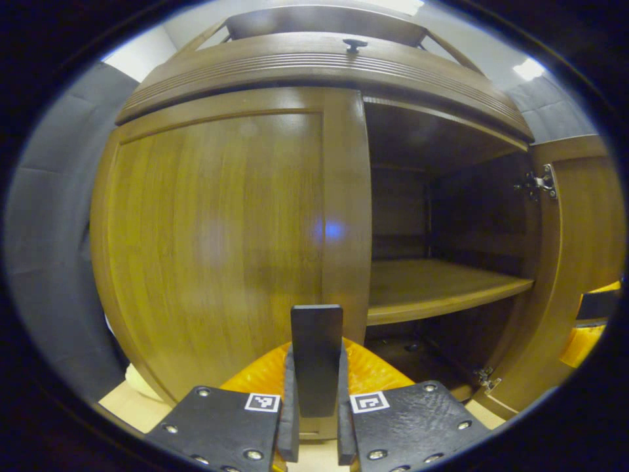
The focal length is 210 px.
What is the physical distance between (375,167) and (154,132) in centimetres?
46.4

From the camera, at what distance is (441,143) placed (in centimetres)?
23.1

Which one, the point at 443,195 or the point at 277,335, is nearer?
the point at 277,335

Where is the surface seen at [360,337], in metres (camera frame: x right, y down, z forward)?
(0.034, 0.085, 0.135)

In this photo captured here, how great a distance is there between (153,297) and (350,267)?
0.544 feet

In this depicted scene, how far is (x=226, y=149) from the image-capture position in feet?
0.43

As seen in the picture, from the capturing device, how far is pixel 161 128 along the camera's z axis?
4.87 inches

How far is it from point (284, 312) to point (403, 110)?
234 millimetres

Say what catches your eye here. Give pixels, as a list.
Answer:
- small dark round knob (354, 44)

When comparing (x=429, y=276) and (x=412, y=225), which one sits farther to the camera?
(x=412, y=225)

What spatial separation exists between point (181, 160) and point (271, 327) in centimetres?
16.0

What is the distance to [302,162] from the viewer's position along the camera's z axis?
13.5 centimetres

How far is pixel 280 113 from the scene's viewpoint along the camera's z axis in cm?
13.2

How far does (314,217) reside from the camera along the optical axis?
0.14 meters

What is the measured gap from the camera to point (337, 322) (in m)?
0.10

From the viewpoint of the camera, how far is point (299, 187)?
0.14 meters

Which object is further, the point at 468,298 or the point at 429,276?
the point at 429,276

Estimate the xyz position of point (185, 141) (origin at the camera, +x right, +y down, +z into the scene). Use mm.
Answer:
(-103, -86, 127)
